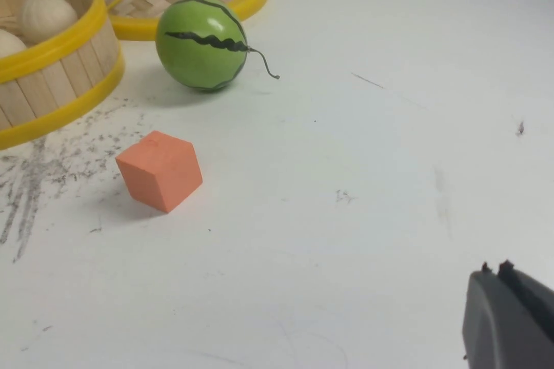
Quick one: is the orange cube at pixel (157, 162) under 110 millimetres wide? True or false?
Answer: True.
